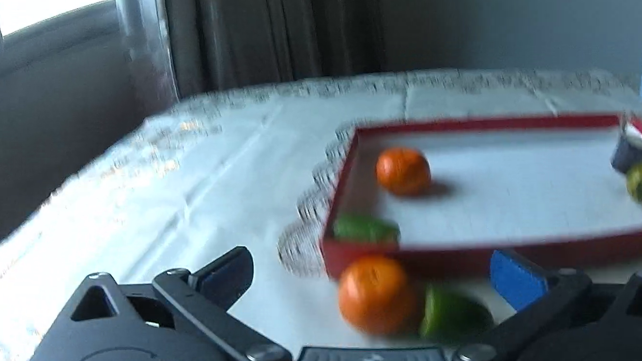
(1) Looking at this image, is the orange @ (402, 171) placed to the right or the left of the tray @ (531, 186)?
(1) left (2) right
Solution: 1
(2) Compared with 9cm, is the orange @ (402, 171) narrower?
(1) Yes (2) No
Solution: 1
